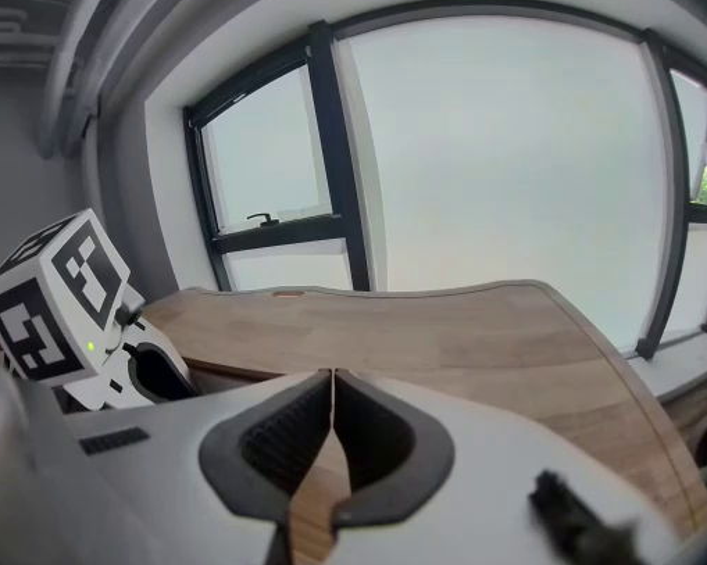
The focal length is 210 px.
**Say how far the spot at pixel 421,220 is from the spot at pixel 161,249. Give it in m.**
1.321

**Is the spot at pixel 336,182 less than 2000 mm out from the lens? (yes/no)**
Yes

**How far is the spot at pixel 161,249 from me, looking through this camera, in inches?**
34.0

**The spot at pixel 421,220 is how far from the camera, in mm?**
821

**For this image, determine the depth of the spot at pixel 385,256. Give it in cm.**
91.8

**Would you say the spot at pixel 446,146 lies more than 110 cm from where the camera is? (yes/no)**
No

